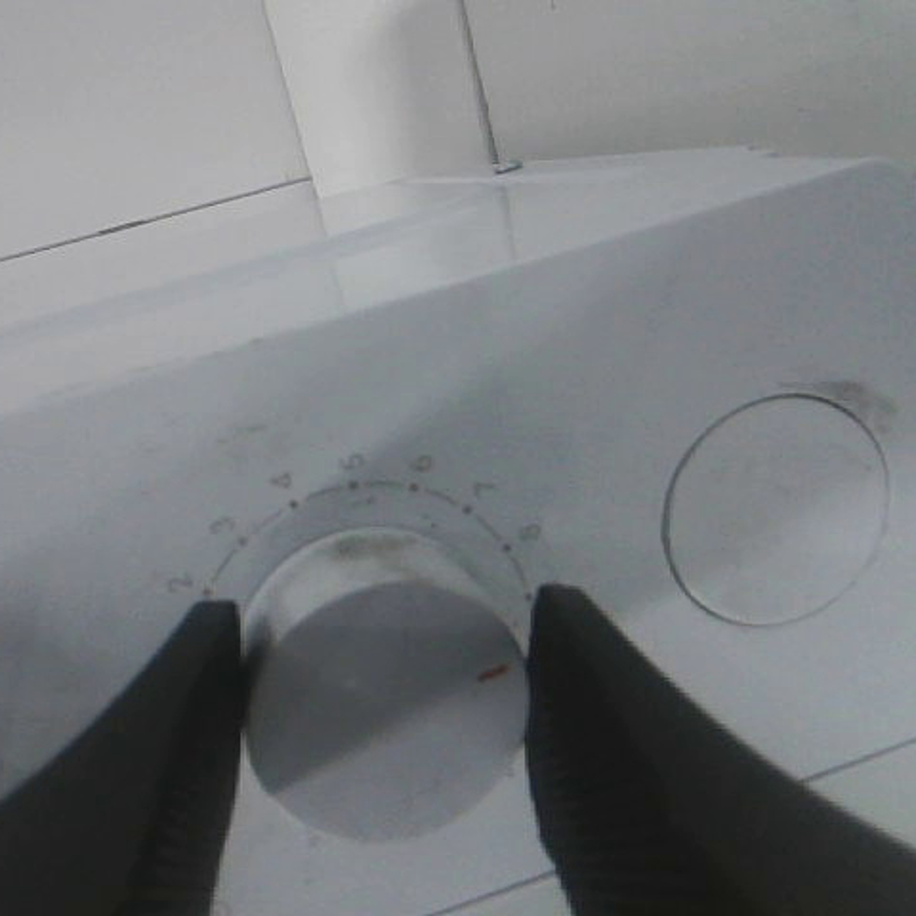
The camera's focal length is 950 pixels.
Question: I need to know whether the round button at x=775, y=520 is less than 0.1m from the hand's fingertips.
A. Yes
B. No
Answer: A.

